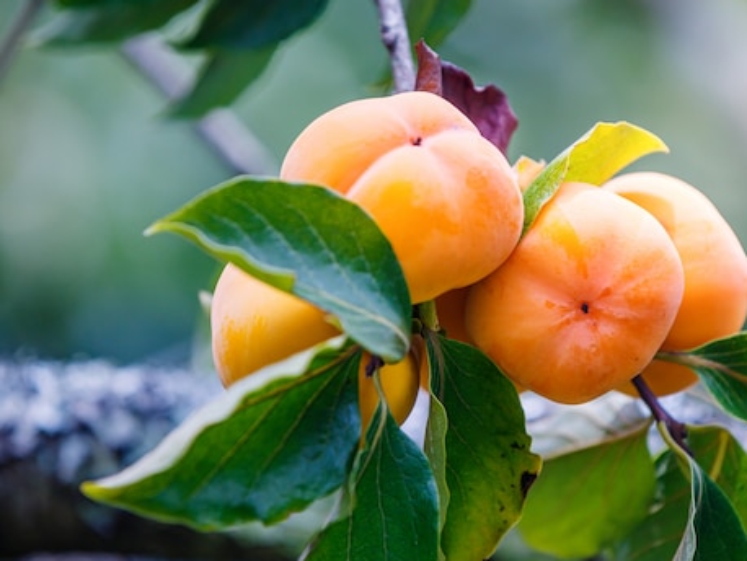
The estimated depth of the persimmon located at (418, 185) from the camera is 458 mm.
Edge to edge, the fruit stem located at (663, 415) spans 4 mm.
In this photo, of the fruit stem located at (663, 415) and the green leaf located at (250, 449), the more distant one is the fruit stem.
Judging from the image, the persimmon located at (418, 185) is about 62 mm long.
